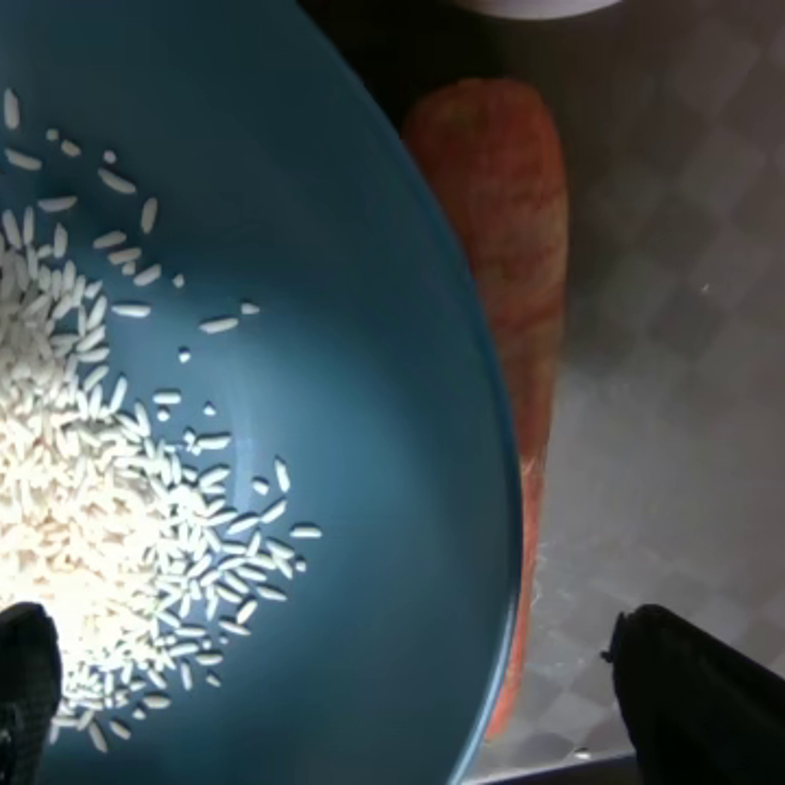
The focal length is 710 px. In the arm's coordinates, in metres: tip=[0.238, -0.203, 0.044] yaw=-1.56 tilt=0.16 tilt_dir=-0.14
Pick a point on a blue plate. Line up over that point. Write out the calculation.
Blue plate: at (201, 86)
Spot straight below the gripper: (323, 510)
Offset right in the image ≈ -0.019 m
Offset up in the image ≈ 0.073 m
Image right, in the arm's axes = (cos(yaw), sin(yaw)) = (cos(-1.56), sin(-1.56)) = (0.011, -1.000)
Image up, in the arm's axes = (-sin(yaw), cos(yaw)) = (1.000, 0.011)
Move = offset right · image right + offset up · image up = -0.019 · (0.011, -1.000) + 0.073 · (1.000, 0.011) = (0.073, 0.020) m
Target = tip + move = (0.238, -0.203) + (0.073, 0.020) = (0.311, -0.183) m
Distance to move = √(0.073² + 0.020²) = 0.076 m
Already lined up (within 0.02 m)? 0.076 ≥ 0.02, so no
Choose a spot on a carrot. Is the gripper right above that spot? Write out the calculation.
Carrot: at (476, 129)
Spot straight below the gripper: (323, 510)
Offset right in the image ≈ 0.022 m
Offset up in the image ≈ 0.067 m
Image right, in the arm's axes = (cos(yaw), sin(yaw)) = (cos(-1.56), sin(-1.56)) = (0.011, -1.000)
Image up, in the arm's axes = (-sin(yaw), cos(yaw)) = (1.000, 0.011)
Move = offset right · image right + offset up · image up = 0.022 · (0.011, -1.000) + 0.067 · (1.000, 0.011) = (0.067, -0.021) m
Target = tip + move = (0.238, -0.203) + (0.067, -0.021) = (0.305, -0.224) m
Distance to move = √(0.067² + (-0.021)²) = 0.070 m
Lined up (within 0.02 m)? 0.070 ≥ 0.02, so no
